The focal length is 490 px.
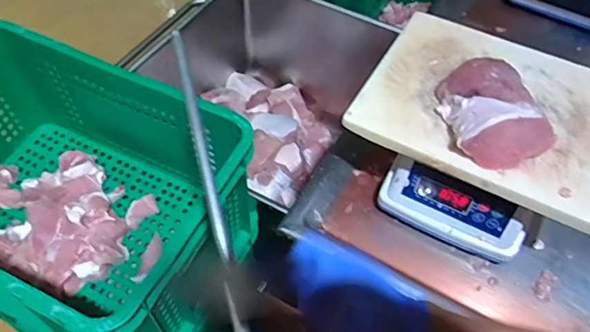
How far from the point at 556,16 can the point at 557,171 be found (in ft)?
2.027

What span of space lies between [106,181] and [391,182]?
555 millimetres

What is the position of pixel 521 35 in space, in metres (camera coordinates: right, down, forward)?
(0.553, -0.319, 1.214)

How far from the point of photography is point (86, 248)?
0.839 m

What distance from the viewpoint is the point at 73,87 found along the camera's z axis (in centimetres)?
88.5

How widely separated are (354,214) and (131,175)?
0.450 metres

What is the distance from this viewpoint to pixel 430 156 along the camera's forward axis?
27.59 inches

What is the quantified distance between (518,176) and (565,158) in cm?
8.9

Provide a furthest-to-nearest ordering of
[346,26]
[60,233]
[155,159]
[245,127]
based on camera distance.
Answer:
[346,26]
[155,159]
[60,233]
[245,127]

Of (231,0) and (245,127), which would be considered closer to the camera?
(245,127)

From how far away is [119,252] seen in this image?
33.45 inches

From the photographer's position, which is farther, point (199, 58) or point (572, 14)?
point (199, 58)

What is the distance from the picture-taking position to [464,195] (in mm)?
765

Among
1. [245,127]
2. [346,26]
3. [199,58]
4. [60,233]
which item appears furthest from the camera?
[199,58]

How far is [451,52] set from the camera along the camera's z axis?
0.835 metres

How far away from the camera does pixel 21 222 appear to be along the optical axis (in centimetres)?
89.2

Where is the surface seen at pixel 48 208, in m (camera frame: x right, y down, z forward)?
(-0.424, 0.074, 0.849)

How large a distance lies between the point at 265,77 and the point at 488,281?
1.217 meters

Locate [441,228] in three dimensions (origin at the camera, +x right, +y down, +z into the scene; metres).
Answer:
(0.236, 0.100, 0.789)

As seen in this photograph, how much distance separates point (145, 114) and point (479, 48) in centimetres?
57.8

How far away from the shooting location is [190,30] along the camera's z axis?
1.664 meters

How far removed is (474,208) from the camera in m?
0.763

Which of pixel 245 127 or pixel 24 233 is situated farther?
pixel 24 233
